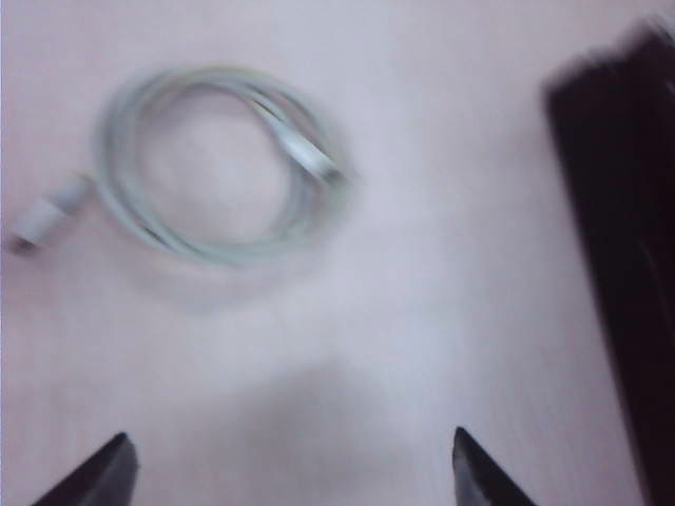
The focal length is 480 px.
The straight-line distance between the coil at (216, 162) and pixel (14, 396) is 10.2 centimeters.
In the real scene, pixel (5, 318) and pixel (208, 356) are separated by 6.6 centimeters, point to point.
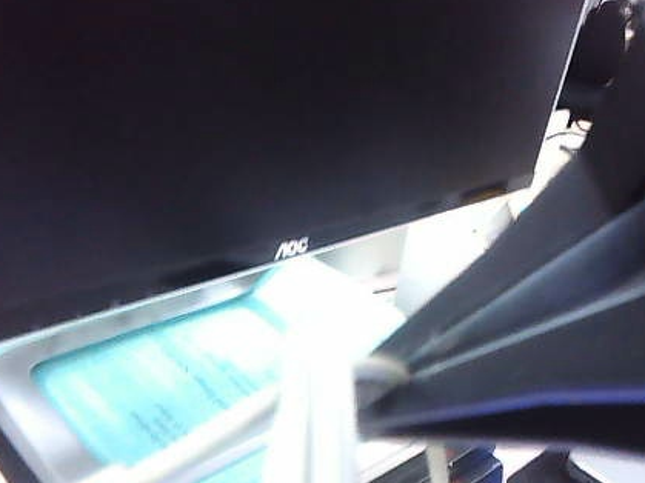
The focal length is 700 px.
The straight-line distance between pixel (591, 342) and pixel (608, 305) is 0.7 centimeters.
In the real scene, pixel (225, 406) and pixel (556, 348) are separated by 32.0 centimeters, point to point.
